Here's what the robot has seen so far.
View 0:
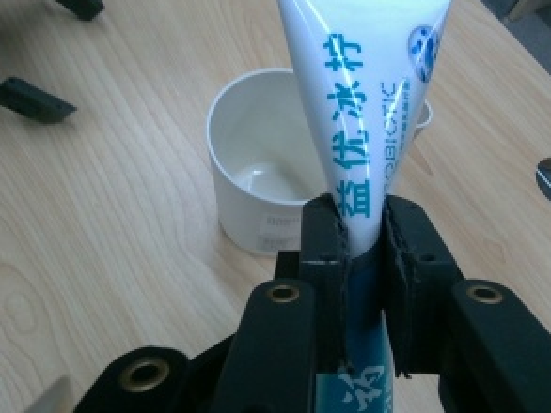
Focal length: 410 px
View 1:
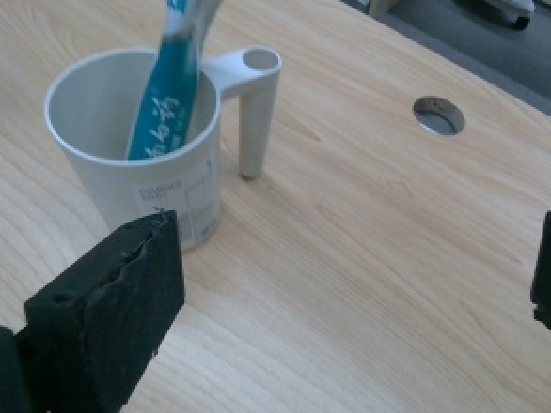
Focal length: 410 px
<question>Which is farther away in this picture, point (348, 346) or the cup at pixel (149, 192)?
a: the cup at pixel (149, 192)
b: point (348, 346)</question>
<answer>b</answer>
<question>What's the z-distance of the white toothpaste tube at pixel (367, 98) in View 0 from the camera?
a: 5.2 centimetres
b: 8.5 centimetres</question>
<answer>b</answer>
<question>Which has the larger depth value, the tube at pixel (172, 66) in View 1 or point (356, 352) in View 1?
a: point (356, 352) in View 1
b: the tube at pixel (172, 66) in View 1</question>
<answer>a</answer>
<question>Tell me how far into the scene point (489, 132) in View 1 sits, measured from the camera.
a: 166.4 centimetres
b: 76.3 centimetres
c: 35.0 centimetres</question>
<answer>c</answer>
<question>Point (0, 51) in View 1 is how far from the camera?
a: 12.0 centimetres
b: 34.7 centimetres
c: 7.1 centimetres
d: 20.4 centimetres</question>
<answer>b</answer>
